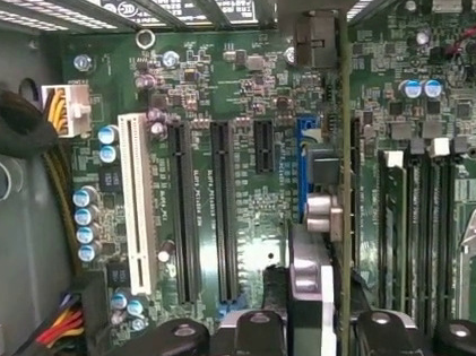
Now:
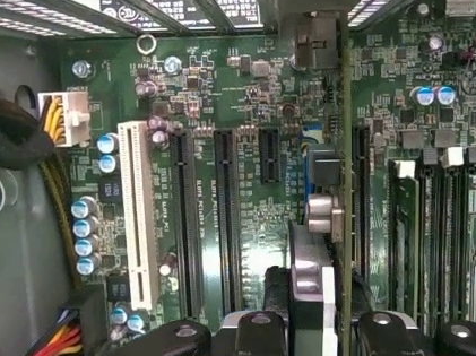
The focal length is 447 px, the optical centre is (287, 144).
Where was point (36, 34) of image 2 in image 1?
[40, 29]
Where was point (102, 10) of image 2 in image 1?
[103, 6]
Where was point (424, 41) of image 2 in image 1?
[412, 36]
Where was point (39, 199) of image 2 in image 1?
[41, 188]
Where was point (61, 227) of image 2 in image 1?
[63, 216]
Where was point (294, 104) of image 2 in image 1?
[287, 97]
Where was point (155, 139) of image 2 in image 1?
[154, 130]
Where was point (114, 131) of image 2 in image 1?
[114, 123]
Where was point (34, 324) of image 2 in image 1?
[38, 307]
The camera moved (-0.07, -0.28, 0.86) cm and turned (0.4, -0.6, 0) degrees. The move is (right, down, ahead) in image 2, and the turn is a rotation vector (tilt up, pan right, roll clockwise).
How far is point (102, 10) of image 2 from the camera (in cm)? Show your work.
In image 1: (103, 6)
Lens distortion: small
With the camera's turn undone = (103, 6) rotated by (-0.4, 0.6, 0) degrees = (109, 10)
Shift in x = 109 - 102 = 7 px, too small to triangulate
Depth by eye ~ 14.4 cm
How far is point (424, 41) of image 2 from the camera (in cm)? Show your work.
In image 1: (412, 36)
Lens distortion: small
With the camera's turn undone = (412, 36) rotated by (-0.4, 0.6, 0) degrees = (417, 39)
Shift in x = 417 - 424 = -7 px, too small to triangulate
Depth by eye ~ 20.2 cm
